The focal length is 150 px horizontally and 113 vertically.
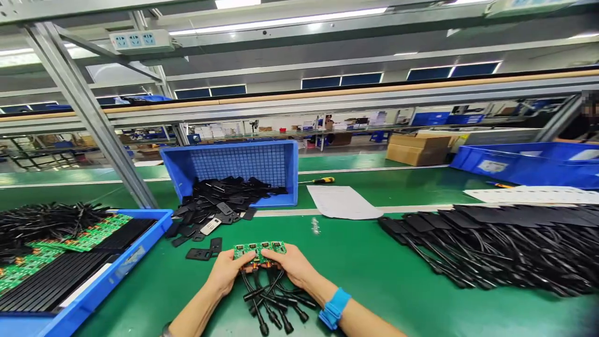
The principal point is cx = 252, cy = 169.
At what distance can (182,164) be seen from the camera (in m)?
0.62

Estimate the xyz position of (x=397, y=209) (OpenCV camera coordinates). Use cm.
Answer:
(49.5, 18.3, 50.7)

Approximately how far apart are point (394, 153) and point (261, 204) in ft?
3.64

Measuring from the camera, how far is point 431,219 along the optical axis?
43.2cm

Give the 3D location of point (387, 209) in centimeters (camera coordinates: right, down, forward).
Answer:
(46.4, 18.8, 51.2)

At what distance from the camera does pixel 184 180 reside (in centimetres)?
63.1

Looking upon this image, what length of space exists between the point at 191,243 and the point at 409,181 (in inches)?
55.15

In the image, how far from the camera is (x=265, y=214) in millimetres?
581

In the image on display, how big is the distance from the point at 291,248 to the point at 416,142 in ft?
3.90

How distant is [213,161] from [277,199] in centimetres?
37.9

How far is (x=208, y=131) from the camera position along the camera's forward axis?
12.404ft

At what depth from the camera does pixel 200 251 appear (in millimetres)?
421

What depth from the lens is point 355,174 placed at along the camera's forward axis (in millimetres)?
1049

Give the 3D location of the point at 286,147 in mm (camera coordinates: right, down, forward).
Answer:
(145, -127, 655)

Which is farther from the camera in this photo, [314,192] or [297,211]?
[314,192]

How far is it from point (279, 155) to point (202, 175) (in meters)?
0.40

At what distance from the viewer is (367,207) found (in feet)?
1.79

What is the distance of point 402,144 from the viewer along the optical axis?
0.99 m

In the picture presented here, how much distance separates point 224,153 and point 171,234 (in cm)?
45.6

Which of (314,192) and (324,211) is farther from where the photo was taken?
(314,192)
